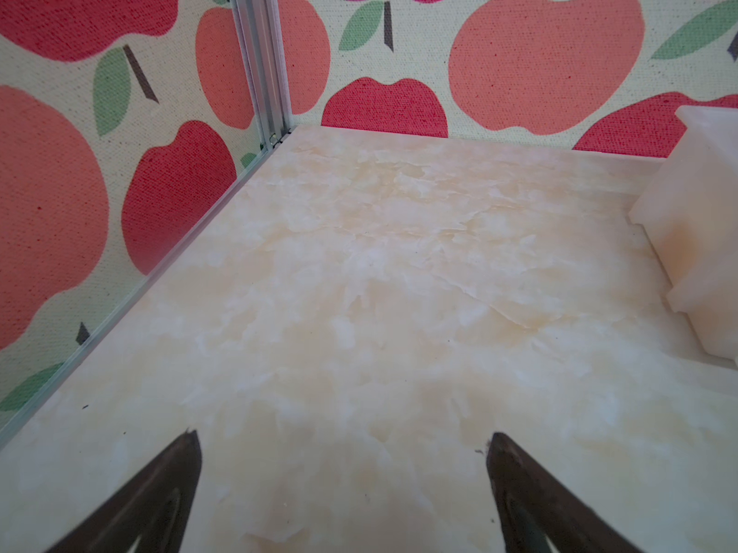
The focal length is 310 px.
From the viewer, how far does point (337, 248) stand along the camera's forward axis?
0.857 feet

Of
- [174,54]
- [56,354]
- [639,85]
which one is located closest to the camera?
[56,354]

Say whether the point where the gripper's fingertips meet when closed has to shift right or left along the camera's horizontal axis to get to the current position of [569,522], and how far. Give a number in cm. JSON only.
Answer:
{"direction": "right", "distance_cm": 4.9}

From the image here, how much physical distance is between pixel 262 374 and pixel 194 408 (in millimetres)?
40

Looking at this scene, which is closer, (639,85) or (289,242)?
(289,242)

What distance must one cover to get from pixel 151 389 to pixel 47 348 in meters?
0.13

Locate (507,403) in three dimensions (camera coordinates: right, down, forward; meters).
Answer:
(0.076, 0.066, 0.180)

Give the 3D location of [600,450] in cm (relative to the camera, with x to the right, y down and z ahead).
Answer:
(11.5, 8.1, 16.7)

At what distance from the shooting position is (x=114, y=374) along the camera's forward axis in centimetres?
18.1

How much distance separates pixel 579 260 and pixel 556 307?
2.23 inches

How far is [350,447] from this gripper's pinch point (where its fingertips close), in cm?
7.5

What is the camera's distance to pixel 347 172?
13.51 inches

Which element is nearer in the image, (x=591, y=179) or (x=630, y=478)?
(x=630, y=478)

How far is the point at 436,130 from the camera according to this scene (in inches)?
17.13

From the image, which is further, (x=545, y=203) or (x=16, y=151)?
(x=545, y=203)

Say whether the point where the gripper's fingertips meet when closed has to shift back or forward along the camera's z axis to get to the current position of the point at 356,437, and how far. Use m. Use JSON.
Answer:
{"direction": "forward", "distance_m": 0.071}

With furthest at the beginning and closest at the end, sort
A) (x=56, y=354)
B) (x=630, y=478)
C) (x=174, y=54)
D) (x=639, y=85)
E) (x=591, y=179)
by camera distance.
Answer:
(x=639, y=85)
(x=591, y=179)
(x=174, y=54)
(x=56, y=354)
(x=630, y=478)

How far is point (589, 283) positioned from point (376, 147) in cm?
25.9

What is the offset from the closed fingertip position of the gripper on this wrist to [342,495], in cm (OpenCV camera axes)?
(-0.4, 4.8, 5.4)

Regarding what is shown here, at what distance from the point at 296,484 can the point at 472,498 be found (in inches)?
3.28

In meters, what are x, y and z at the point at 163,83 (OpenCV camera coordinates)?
(-0.199, -0.175, 0.279)

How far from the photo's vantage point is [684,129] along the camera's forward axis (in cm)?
38.0

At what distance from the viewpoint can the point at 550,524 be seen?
0.07m

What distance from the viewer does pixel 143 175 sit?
0.27 meters

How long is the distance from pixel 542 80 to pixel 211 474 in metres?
0.47

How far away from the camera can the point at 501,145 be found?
38.4cm

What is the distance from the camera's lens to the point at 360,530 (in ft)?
0.46
